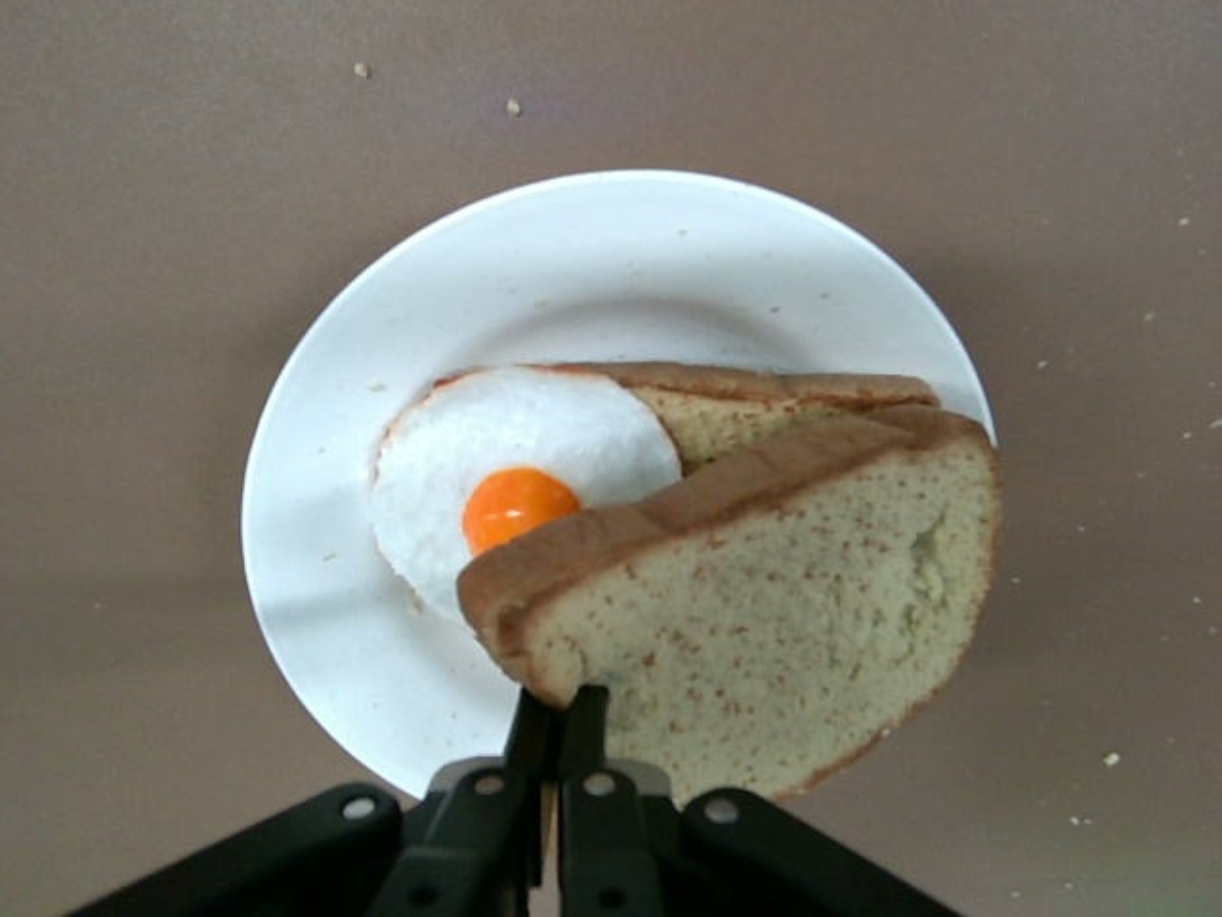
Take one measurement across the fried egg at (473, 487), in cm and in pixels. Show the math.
Real size ~ 8.7 cm
Edge pixels: (381, 548), (623, 389)
Size in pixels = sqrt((623 - 381)**2 + (548 - 389)**2) = 290 px
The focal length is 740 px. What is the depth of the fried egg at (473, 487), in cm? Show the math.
Depth = focal length * real size / size in pixels = 740 * 8.7 / 290 = 22.2 cm
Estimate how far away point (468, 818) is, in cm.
10.9
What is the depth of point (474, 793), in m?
0.115
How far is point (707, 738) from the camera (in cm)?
17.2
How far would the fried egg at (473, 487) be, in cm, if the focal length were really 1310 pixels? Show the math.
Depth = focal length * real size / size in pixels = 1310 * 8.7 / 290 = 39.3 cm
